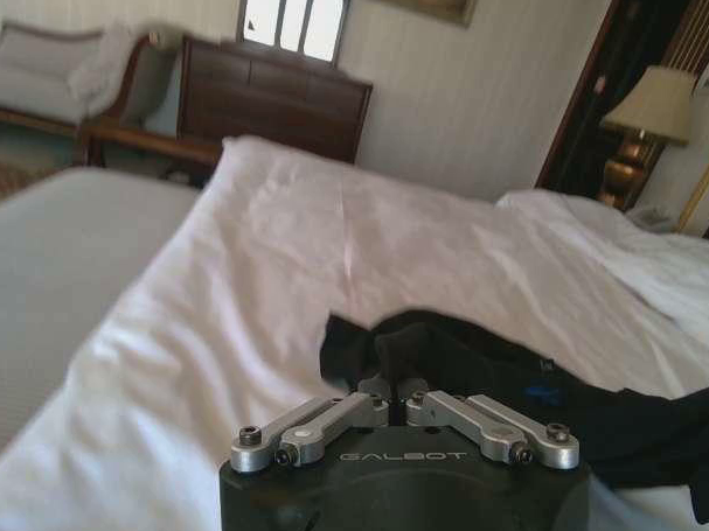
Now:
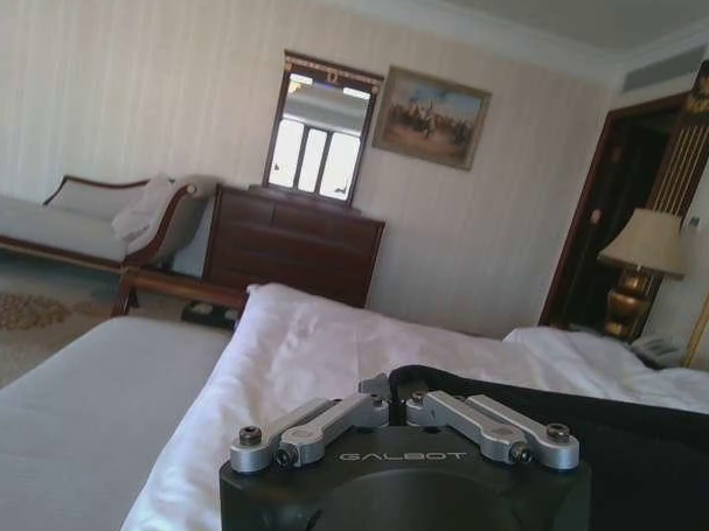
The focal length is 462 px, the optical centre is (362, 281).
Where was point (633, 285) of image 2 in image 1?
[633, 153]
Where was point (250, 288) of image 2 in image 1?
[225, 141]
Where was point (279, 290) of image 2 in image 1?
[257, 141]
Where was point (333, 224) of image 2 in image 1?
[316, 86]
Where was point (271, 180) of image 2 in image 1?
[246, 35]
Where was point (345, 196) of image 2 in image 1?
[330, 57]
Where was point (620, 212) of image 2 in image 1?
[630, 75]
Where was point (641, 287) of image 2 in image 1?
[641, 156]
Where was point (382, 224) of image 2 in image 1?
[370, 87]
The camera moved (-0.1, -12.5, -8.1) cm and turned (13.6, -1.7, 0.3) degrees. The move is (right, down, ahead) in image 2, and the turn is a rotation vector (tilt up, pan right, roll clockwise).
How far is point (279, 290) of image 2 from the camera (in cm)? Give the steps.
In image 1: (257, 141)
Lens distortion: small
Corrected for the turn = (257, 141) rotated by (-13.6, 1.7, -0.3) degrees = (275, 256)
Shift in y = 256 - 290 = -34 px
Pixels from centre = 256 - 281 = -25 px
Depth = (focal length × move down - pixels from centre × move ahead) / shift = (462 × (-12.5) - (-25) × (-8.1)) / (-34) = (-5775 - 202.5) / (-34) = -5977.5 / (-34) = 175.8 cm
